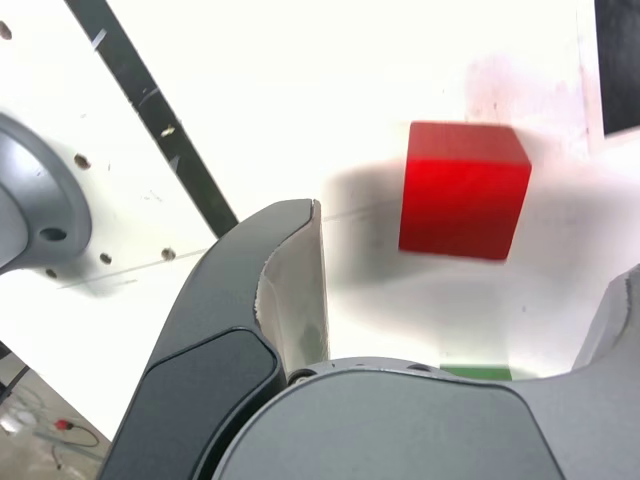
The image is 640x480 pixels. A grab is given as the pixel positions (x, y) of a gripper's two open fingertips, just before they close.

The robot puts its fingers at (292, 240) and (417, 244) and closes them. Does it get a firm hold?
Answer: No

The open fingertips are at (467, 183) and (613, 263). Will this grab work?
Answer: No

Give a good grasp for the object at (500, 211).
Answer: [[379, 172], [534, 183]]

